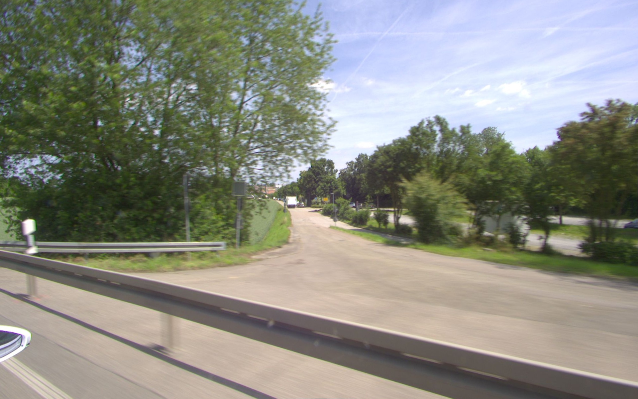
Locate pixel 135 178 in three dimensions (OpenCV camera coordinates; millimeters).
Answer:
(-7836, -1102, 13865)

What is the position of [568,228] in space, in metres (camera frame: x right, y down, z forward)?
(27.30, 2.40, 35.83)

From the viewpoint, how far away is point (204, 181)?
14.5 m

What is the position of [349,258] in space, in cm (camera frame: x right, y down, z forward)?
(116, 197, 1258)

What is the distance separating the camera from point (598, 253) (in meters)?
19.8

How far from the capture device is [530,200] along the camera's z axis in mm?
23009

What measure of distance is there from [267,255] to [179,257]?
140 inches

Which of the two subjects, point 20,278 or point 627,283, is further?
point 627,283

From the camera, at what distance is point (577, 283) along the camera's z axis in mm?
9216

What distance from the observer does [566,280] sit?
9.65 m

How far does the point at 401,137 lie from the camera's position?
1260 inches

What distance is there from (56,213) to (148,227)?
11.4ft

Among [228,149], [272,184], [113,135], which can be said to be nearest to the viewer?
[113,135]

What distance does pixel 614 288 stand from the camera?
8875 millimetres

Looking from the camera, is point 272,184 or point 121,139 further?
point 272,184

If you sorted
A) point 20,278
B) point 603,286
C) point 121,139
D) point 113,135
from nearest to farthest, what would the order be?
point 20,278
point 603,286
point 113,135
point 121,139

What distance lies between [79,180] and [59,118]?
329cm

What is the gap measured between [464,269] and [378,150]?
80.8 feet

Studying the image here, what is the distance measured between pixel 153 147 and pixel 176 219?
386cm

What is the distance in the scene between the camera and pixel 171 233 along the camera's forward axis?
42.7ft

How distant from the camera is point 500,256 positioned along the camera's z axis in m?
12.7

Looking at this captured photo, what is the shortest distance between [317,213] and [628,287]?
6125cm

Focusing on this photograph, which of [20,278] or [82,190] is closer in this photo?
[20,278]
